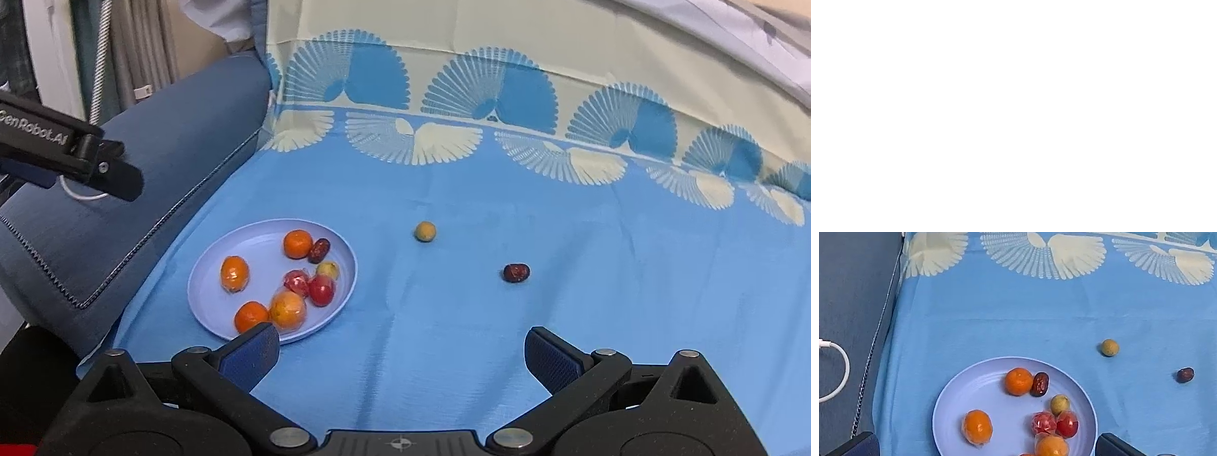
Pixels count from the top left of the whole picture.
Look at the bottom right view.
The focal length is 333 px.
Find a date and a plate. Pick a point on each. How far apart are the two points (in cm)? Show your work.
Date: pixel (1185, 375), depth ~ 45.0 cm
Plate: pixel (950, 414), depth ~ 41.1 cm
Gap across the image ~ 35.4 cm
Depth gap = 45.0 - 41.1 = 3.9 cm
Straight-line distance = sqrt(gap across the image**2 + depth gap**2) = sqrt(35.4**2 + 3.9**2) = 35.6 cm
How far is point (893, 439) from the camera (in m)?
0.385
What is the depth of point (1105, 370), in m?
0.478
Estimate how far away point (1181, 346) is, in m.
0.506
